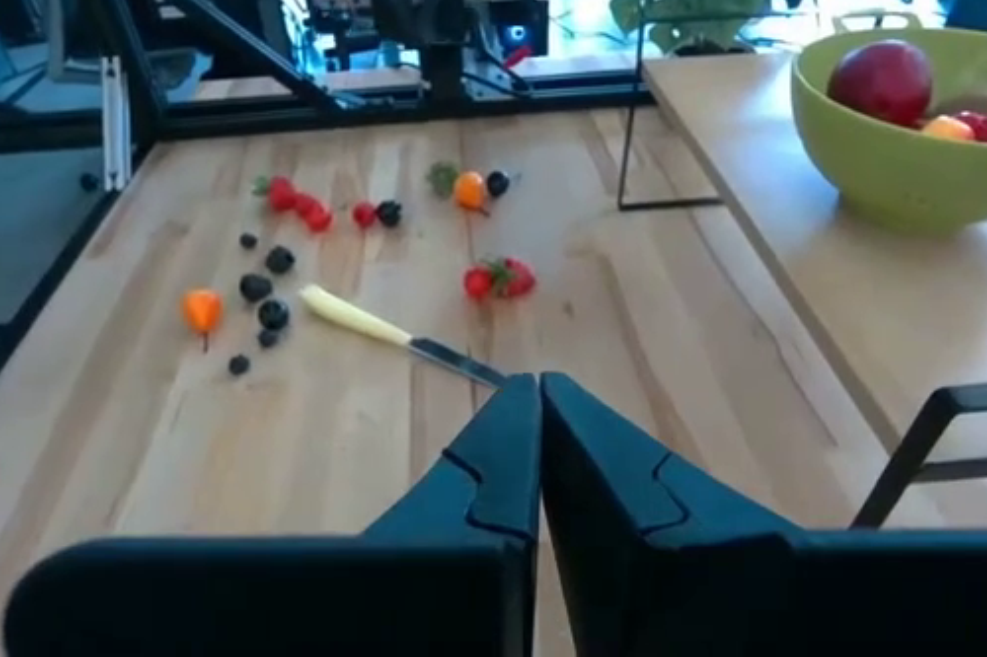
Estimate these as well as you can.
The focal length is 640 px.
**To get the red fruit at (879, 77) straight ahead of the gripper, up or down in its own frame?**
up

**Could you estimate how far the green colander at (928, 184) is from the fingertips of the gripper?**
26.2 centimetres

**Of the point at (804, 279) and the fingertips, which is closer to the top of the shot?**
the point at (804, 279)

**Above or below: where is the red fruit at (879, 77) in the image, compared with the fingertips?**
above

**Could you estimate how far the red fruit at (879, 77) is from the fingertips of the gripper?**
30.2 centimetres

